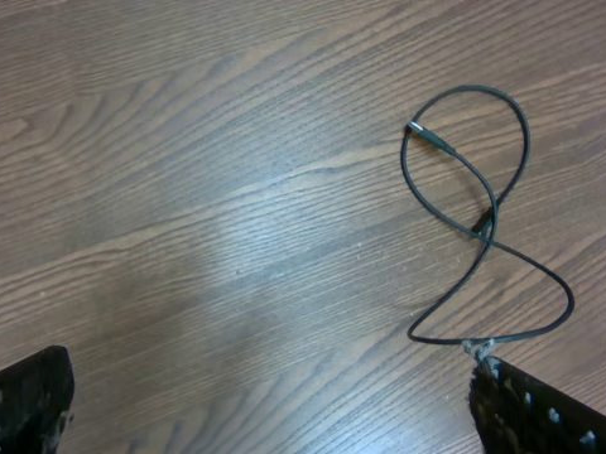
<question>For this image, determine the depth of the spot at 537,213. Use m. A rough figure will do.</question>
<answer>Approx. 0.42 m.</answer>
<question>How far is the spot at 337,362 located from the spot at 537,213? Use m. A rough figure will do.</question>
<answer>Approx. 0.25 m.</answer>
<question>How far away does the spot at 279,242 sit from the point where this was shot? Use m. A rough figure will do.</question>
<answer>Approx. 0.36 m.</answer>
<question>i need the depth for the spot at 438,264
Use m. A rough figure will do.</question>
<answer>Approx. 0.39 m.</answer>
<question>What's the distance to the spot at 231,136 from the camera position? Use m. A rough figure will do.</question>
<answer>Approx. 0.36 m.</answer>
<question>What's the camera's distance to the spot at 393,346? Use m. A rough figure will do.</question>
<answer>Approx. 0.38 m.</answer>
